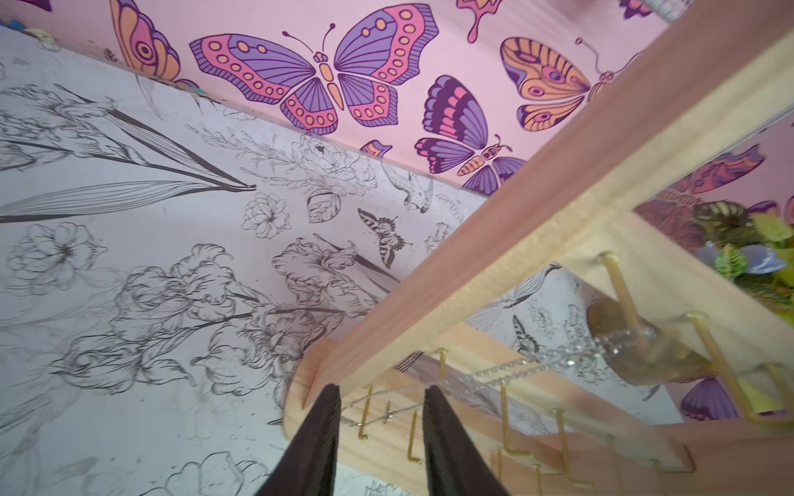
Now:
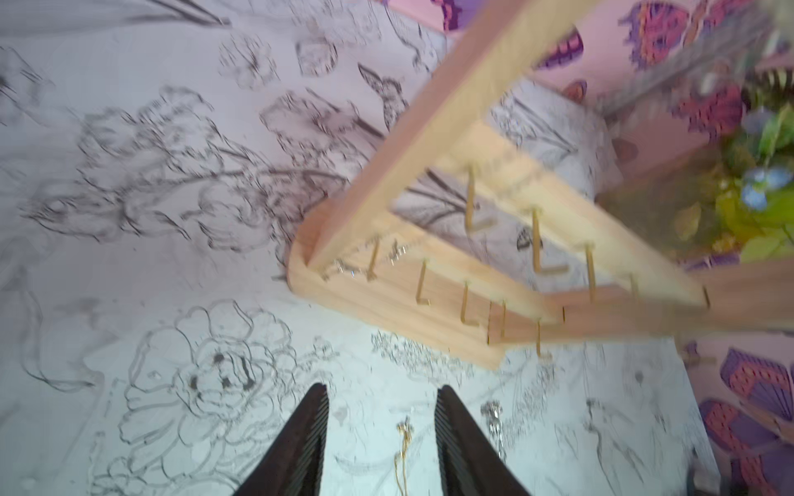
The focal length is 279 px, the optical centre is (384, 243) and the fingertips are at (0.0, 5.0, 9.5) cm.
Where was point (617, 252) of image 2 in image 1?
[587, 416]
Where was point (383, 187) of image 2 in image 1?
[375, 361]
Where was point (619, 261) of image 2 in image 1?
[591, 423]
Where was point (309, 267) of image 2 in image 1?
[305, 410]
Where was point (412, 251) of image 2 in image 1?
[404, 405]
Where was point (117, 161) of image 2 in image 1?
[145, 313]
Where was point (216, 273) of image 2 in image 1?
[214, 421]
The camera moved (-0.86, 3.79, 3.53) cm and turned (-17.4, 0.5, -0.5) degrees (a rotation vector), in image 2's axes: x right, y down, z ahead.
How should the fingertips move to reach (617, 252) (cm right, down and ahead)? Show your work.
Same point in image 1: (587, 416)
Lens distortion: small, but non-square pixels can throw off triangulation
Estimated depth ≈ 14.3 cm
Right of the camera = (x - centre x) * depth / focal length = (617 - 384) * 14.3 / 279 = 11.9 cm
Down from the camera = (y - centre y) * depth / focal length = (252 - 243) * 14.3 / 279 = 0.5 cm
Offset = (right, down, depth) - fingertips = (11.9, 0.5, 14.3) - (0.0, 5.0, 9.5) = (11.9, -4.5, 4.8) cm
Between the fingers? no
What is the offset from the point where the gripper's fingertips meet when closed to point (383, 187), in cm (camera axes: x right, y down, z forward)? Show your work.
Same point in image 1: (375, 361)
Lens distortion: small, but non-square pixels can throw off triangulation
Estimated depth ≈ 12.7 cm
Right of the camera ≈ 0.0 cm
Down from the camera ≈ -2.4 cm
Offset = (right, down, depth) - fingertips = (0.0, -2.4, 12.7) - (0.0, 5.0, 9.5) = (0.0, -7.4, 3.2) cm
Between the fingers? no
